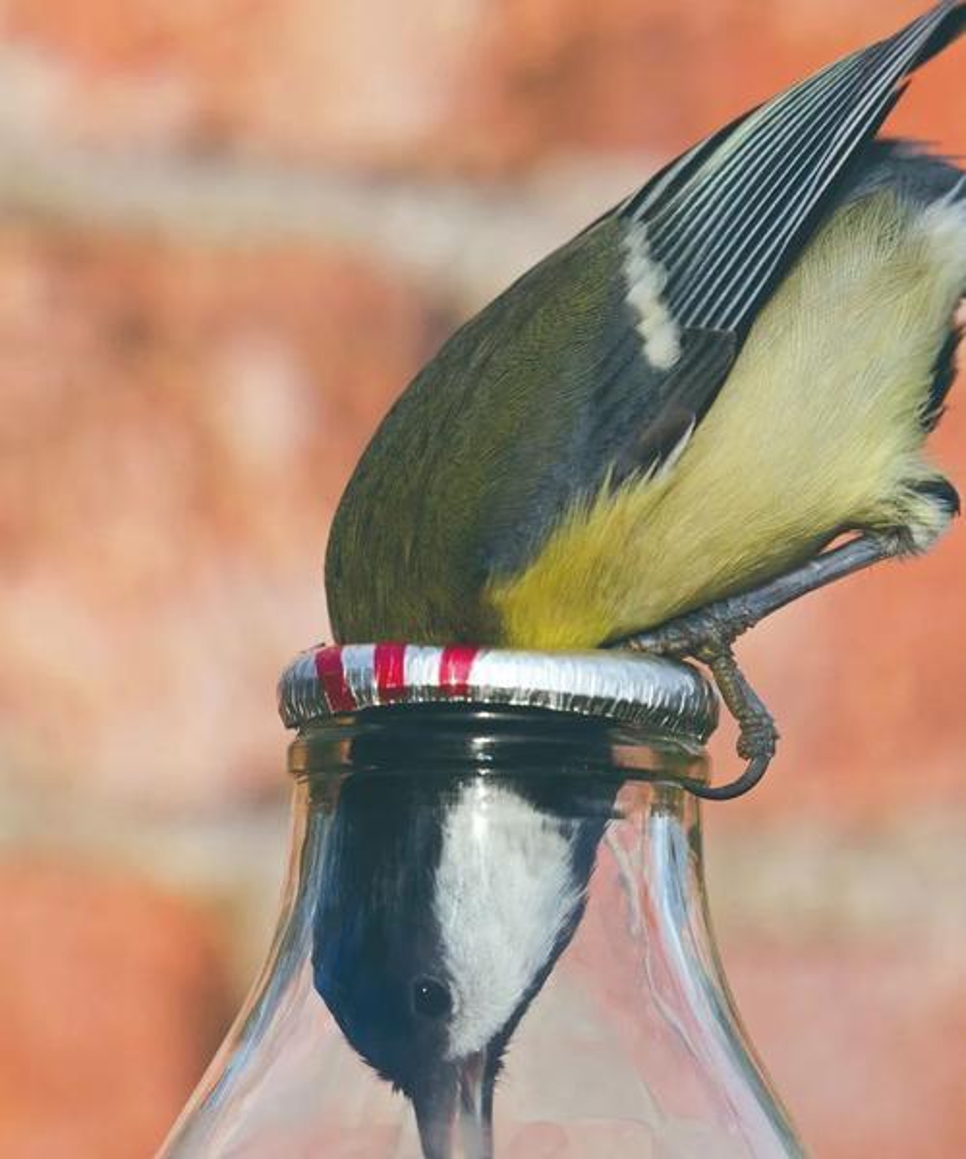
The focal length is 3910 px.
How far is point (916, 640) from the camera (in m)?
0.503
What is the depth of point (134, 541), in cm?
50.0
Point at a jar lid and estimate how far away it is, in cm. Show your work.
Location: (499, 682)
Opposite edges: (283, 675), (715, 698)
Size in pixels = √((715 - 283)² + (698 - 675)²) = 433 px
Physical size ≈ 3.9 cm
Depth = focal length × physical size / size in pixels = 3910 × 3.9 / 433 = 35.2 cm
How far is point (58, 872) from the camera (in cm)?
48.6
